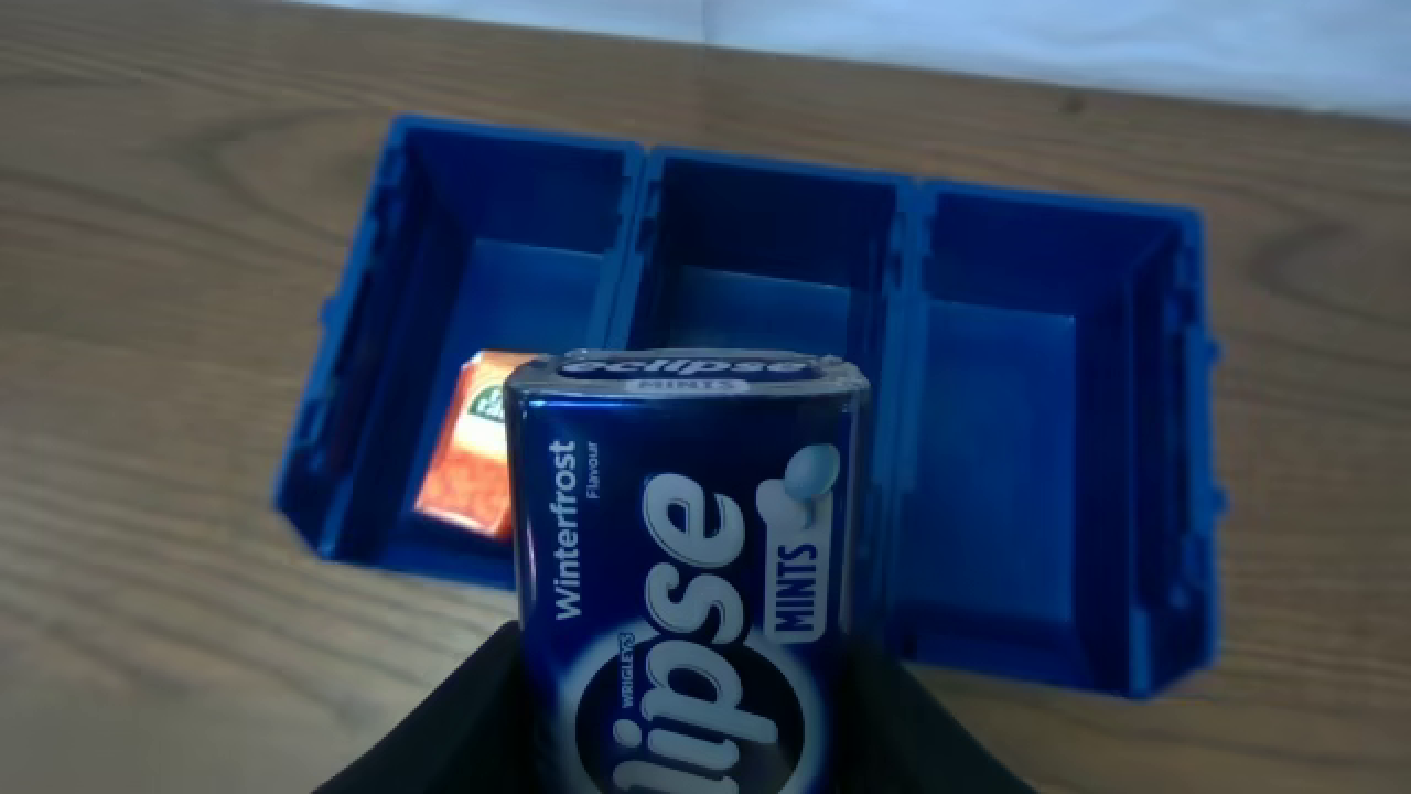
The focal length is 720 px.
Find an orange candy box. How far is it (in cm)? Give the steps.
Position in the image: (470, 477)
Endpoints: (461, 527), (487, 352)
Apparent size = sqrt((487 - 461)**2 + (527 - 352)**2) = 177 px
Physical size ~ 6.7 cm
Distance from the camera = focal length * physical size / apparent size = 720 * 6.7 / 177 = 27.3 cm
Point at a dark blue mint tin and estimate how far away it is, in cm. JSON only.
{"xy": [686, 585], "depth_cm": 7.8}
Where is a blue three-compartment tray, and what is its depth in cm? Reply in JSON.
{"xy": [1037, 442], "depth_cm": 31.2}
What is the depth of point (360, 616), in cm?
30.2
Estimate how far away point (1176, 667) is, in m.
0.23
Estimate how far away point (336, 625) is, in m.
0.30
